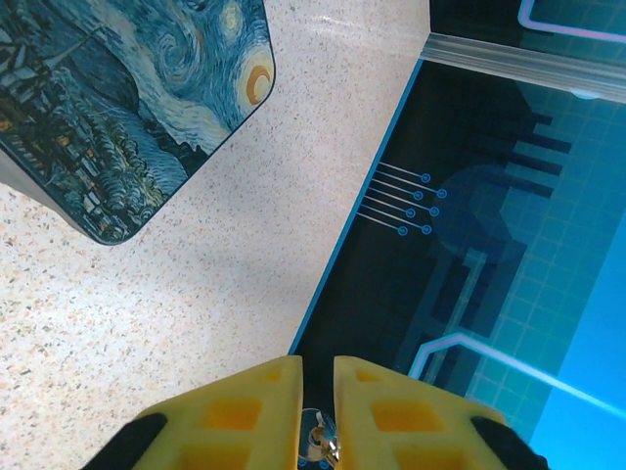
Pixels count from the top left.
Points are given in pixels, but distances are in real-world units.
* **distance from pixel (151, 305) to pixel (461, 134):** 0.639m
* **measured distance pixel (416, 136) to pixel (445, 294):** 0.310m
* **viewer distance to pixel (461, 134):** 0.724m
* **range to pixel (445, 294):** 0.675m
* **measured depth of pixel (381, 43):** 0.525m
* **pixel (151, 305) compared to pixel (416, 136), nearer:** pixel (151, 305)
